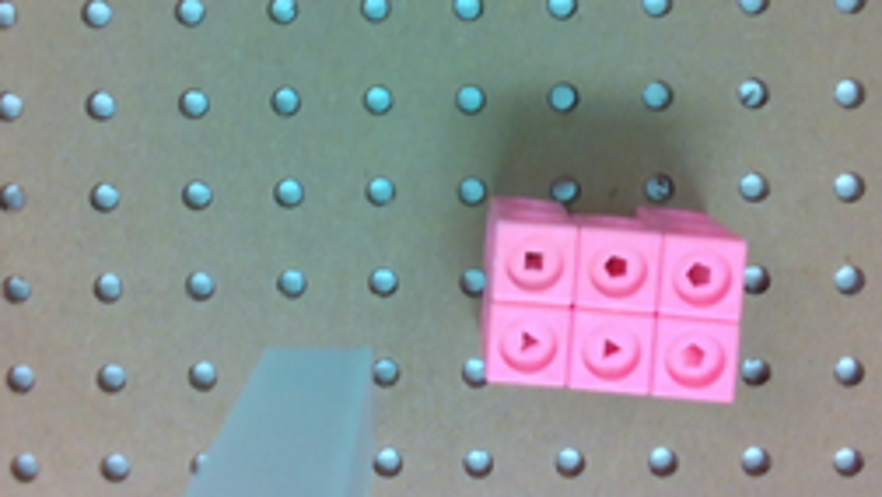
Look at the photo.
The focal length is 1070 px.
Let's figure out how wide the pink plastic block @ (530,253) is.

In reality, the pink plastic block @ (530,253) is 21 millimeters wide.

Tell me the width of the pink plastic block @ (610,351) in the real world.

The width of the pink plastic block @ (610,351) is 19 millimeters.

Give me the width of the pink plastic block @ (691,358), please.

A grasp on the pink plastic block @ (691,358) requires a jaw opening of about 20 millimeters.

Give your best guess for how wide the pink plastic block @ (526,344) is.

The real-world width of the pink plastic block @ (526,344) is close to 19 millimeters.

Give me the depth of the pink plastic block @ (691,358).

The camera sees the pink plastic block @ (691,358) at a depth of 258 millimeters.

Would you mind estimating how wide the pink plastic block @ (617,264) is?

To grasp the pink plastic block @ (617,264), the gripper must open about 19 millimeters.

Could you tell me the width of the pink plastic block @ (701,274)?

The real-world width of the pink plastic block @ (701,274) is close to 20 millimeters.

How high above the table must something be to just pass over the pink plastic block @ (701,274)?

Measured up from the table, the highest point of the pink plastic block @ (701,274) is at 39 millimeters.

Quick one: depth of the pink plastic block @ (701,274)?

The range from the camera to the pink plastic block @ (701,274) is 259 millimeters.

